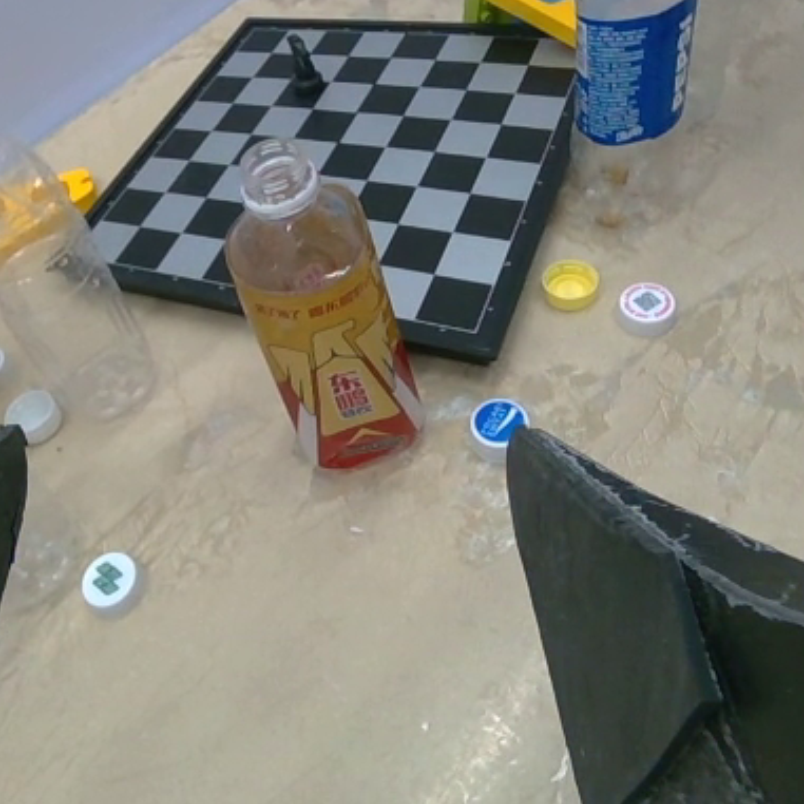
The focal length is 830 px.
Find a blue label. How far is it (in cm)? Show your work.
Pixel: (634, 74)
Endpoints: (579, 68), (686, 68)
Apparent size = 686 − 579 = 107 px
Physical size ≈ 5.6 cm
Depth = focal length × physical size ÷ apparent size = 830 × 5.6 ÷ 107 = 43.4 cm
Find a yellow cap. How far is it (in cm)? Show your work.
Pixel: (572, 285)
Endpoints: (543, 285), (598, 285)
Apparent size = 598 − 543 = 55 px
Physical size ≈ 3.0 cm
Depth = focal length × physical size ÷ apparent size = 830 × 3.0 ÷ 55 = 45.3 cm
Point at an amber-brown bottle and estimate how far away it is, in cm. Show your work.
Pixel: (323, 323)
Endpoints: (249, 325), (383, 280)
Apparent size = √((383 − 249)² + (325 − 280)²) = 141 px
Physical size ≈ 6.0 cm
Depth = focal length × physical size ÷ apparent size = 830 × 6.0 ÷ 141 = 35.3 cm
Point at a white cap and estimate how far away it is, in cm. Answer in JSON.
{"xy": [646, 304], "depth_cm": 44.5}
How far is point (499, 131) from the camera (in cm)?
55.3
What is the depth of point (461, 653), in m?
0.357
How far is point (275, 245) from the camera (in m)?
0.325
